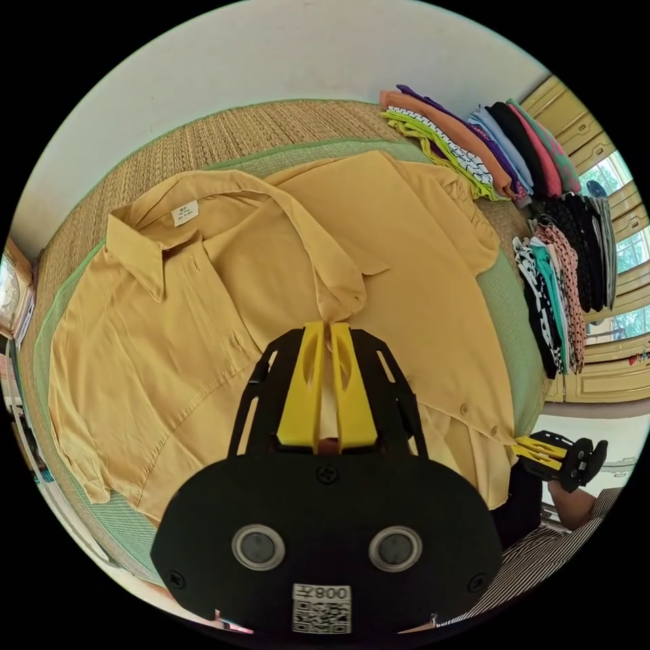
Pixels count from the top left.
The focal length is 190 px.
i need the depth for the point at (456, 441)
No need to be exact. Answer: approx. 187 millimetres
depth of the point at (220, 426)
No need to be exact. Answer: approx. 147 millimetres
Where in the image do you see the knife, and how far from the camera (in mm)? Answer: not visible
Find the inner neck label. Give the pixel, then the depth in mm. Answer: (183, 213), 152 millimetres
